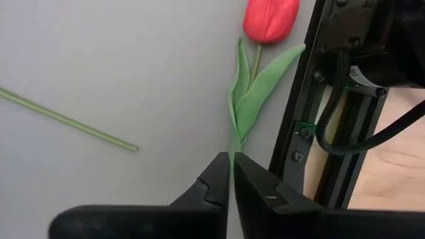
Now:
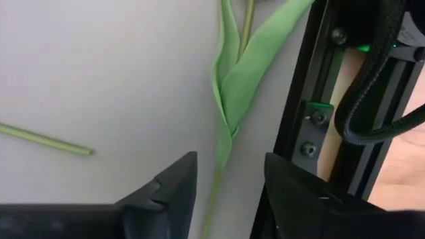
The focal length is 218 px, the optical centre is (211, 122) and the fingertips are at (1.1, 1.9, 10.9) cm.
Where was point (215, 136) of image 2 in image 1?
[229, 143]
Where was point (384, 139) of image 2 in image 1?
[359, 151]
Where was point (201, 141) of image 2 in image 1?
[218, 146]
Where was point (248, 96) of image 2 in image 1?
[253, 115]
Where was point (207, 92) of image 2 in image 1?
[225, 109]
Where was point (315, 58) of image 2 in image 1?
[303, 90]
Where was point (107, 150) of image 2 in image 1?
[149, 148]
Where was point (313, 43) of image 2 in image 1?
[302, 80]
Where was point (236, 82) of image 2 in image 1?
[246, 104]
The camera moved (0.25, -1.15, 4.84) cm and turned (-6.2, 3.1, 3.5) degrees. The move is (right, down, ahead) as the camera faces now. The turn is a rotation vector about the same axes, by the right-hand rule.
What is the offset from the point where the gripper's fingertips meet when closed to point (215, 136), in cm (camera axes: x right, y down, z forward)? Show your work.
In image 1: (229, 143)
Lens distortion: small
Without the rotation = (229, 143) rotated by (6.2, -3.1, -3.5) degrees = (218, 119)
Shift in y = 119 - 136 = -17 px
Pixels from centre = 119 - 122 = -3 px
Depth = (focal length * move down - pixels from centre * move ahead) / shift = (218 * (-1.15) - (-3) * 4.84) / (-17) = (-250.7 - (-14.52)) / (-17) = -236.18 / (-17) = 13.9 cm
Right of the camera = (x - centre x) * depth / focal length = (215 - 211) * 13.9 / 218 = 0.3 cm
Down from the camera = (y - centre y) * depth / focal length = (136 - 122) * 13.9 / 218 = 0.9 cm
From the fingertips = (right, down, depth) - fingertips = (0.3, 0.9, 13.9) - (1.1, 1.9, 10.9) = (-0.8, -1.0, 3.0) cm
If I closed now, would that point be between the fingertips? no
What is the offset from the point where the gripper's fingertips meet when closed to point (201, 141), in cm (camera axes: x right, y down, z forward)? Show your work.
In image 1: (218, 146)
Lens distortion: small
Without the rotation = (218, 146) rotated by (6.2, -3.1, -3.5) degrees = (207, 122)
Shift in y = 122 - 141 = -19 px
Pixels from centre = 122 - 122 = 0 px
Depth = (focal length * move down - pixels from centre * move ahead) / shift = (218 * (-1.15) - 0 * 4.84) / (-19) = (-250.7 - 0) / (-19) = -250.7 / (-19) = 13.2 cm
Right of the camera = (x - centre x) * depth / focal length = (201 - 211) * 13.2 / 218 = -0.6 cm
Down from the camera = (y - centre y) * depth / focal length = (141 - 122) * 13.2 / 218 = 1.2 cm
From the fingertips = (right, down, depth) - fingertips = (-0.6, 1.2, 13.2) - (1.1, 1.9, 10.9) = (-1.7, -0.7, 2.3) cm
If I closed now, would that point be between the fingertips? no
